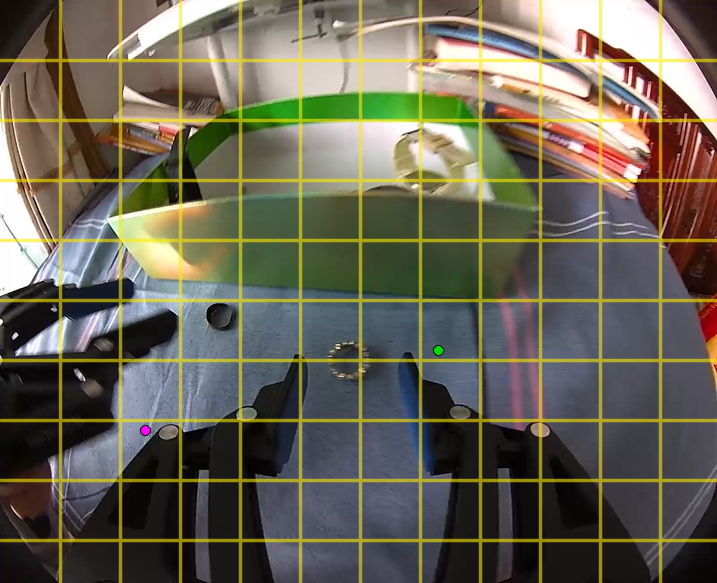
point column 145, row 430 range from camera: 12.1 cm
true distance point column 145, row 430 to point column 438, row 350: 19.0 cm
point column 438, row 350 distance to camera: 14.5 cm
